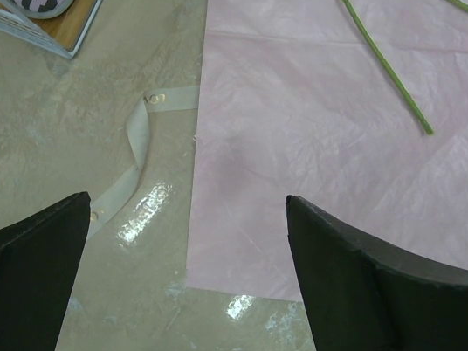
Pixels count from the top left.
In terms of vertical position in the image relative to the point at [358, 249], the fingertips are further up.
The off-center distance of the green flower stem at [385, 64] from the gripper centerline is 7.7in to the right.
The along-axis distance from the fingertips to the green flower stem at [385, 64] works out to 8.4in.
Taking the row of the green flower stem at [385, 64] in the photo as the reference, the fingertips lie below it.
